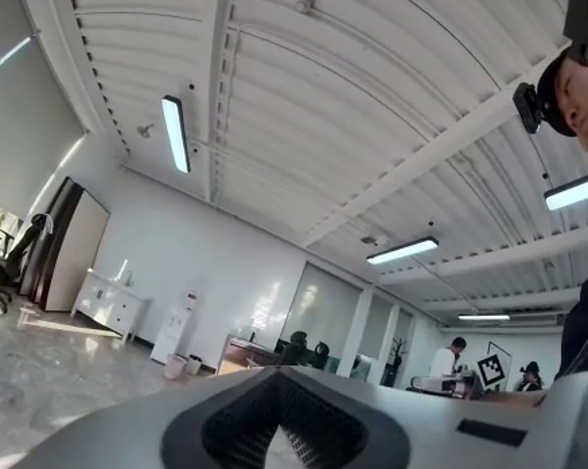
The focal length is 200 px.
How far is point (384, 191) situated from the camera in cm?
207.2

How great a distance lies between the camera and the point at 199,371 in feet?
8.497

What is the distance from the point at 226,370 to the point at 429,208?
11.238 ft

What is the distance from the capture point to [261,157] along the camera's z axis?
2.490 meters

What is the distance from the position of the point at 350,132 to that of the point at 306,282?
2956 millimetres

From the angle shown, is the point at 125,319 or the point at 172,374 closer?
the point at 172,374

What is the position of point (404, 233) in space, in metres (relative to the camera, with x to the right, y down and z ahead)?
(1.596, -0.055, 2.801)

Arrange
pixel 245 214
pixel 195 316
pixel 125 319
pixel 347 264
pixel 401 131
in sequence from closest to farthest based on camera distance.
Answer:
pixel 401 131
pixel 125 319
pixel 195 316
pixel 245 214
pixel 347 264

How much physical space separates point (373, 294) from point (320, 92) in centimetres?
420.3

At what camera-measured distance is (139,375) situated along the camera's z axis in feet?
5.147

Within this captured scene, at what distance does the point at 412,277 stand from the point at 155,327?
15.319ft

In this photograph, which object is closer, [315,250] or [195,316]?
[195,316]

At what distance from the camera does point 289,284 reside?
378.6cm

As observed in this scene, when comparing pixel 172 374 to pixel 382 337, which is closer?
pixel 172 374

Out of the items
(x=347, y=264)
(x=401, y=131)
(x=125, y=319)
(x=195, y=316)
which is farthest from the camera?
(x=347, y=264)

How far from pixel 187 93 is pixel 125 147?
2.257 metres

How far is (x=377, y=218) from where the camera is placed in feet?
9.058

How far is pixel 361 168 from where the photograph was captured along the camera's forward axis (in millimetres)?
2152

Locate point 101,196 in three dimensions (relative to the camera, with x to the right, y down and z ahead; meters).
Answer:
(-3.531, -0.860, 2.891)

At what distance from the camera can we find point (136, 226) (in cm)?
306.4

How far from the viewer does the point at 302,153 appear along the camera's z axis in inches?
88.73

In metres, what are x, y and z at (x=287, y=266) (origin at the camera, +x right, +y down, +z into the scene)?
(-0.127, 0.622, 3.879)

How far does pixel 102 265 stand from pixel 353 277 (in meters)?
4.986
